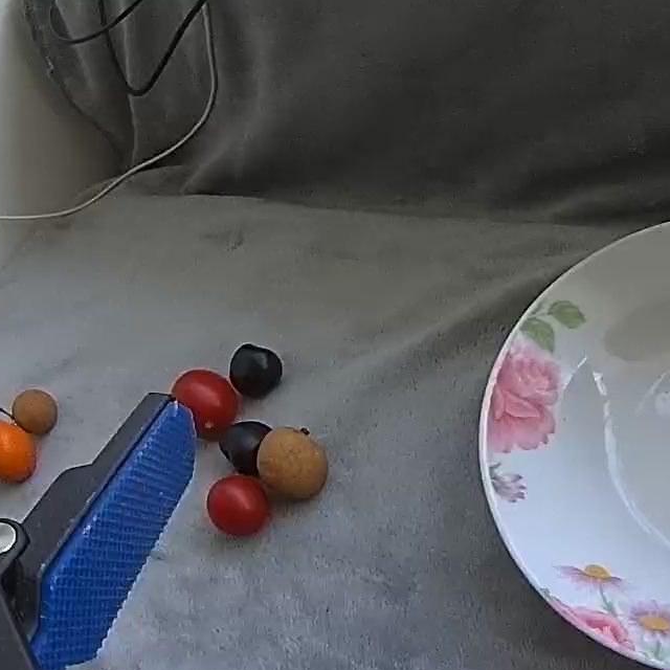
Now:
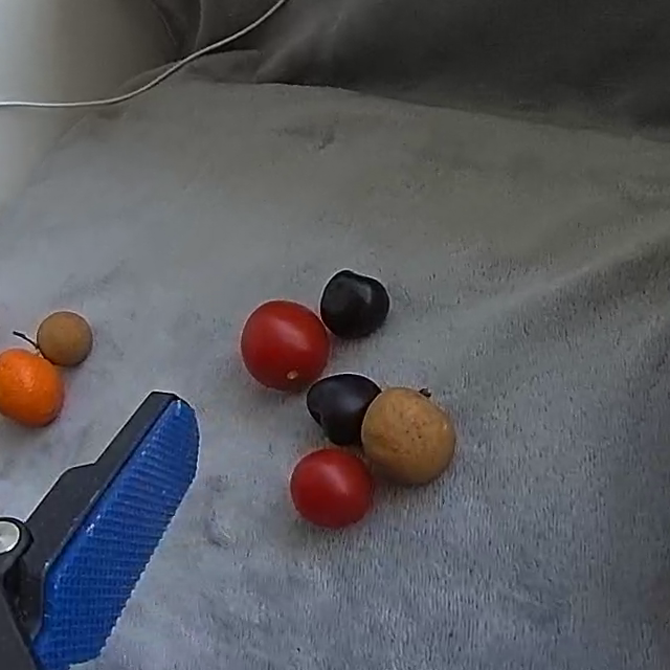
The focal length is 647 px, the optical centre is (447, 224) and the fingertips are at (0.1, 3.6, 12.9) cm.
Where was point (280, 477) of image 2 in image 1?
[201, 503]
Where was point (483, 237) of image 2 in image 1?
[354, 311]
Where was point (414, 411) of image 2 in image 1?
[291, 442]
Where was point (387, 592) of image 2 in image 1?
[281, 581]
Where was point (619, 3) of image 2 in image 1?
[461, 110]
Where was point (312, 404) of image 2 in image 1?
[223, 445]
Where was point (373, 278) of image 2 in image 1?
[268, 349]
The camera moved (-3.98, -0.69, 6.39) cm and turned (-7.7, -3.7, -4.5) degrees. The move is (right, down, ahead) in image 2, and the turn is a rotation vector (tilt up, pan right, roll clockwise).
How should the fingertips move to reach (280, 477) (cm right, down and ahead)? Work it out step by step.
Same point in image 1: (201, 503)
Lens distortion: too large to triangulate
Depth by eye: about 20.0 cm
Right of the camera: about -5.6 cm
Down from the camera: about 8.5 cm
Offset = (right, down, depth) - fingertips = (-5.6, 8.5, 20.0) - (0.1, 3.6, 12.9) = (-5.7, 4.9, 7.1) cm
Between the fingers? no
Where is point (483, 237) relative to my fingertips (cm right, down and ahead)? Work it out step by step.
Same point in image 1: (354, 311)
Lens distortion: small
Without the rotation = (354, 311) rotated by (7.7, 3.7, 4.5) degrees = (394, 217)
Shift in x = 394 - 483 = -89 px
Pixels from centre = 394 - 447 = -53 px
Depth = (focal length * move right - pixels from centre * move ahead) / shift = (647 * (-3.98) - (-53) * 6.39) / (-89) = (-2575.06 - (-338.67)) / (-89) = -2236.39 / (-89) = 25.1 cm
Right of the camera = (x - centre x) * depth / focal length = (483 - 447) * 25.1 / 647 = 1.4 cm
Down from the camera = (y - centre y) * depth / focal length = (237 - 224) * 25.1 / 647 = 0.5 cm
Offset = (right, down, depth) - fingertips = (1.4, 0.5, 25.1) - (0.1, 3.6, 12.9) = (1.3, -3.1, 12.2) cm
Between the fingers? no
